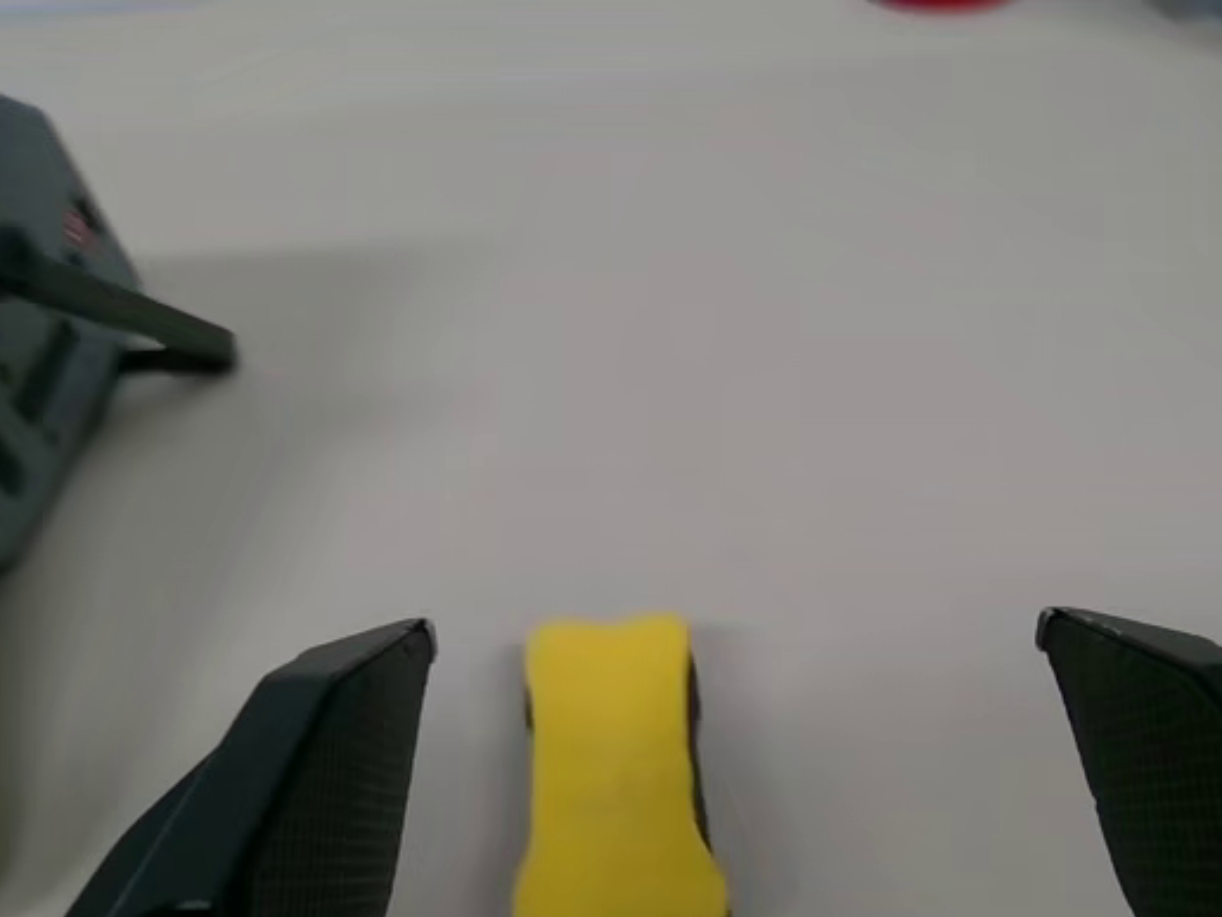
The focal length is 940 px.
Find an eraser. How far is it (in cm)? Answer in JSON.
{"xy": [614, 792], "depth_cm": 17.0}
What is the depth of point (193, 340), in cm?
26.6
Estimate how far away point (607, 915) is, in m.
0.156
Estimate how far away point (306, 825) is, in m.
0.069
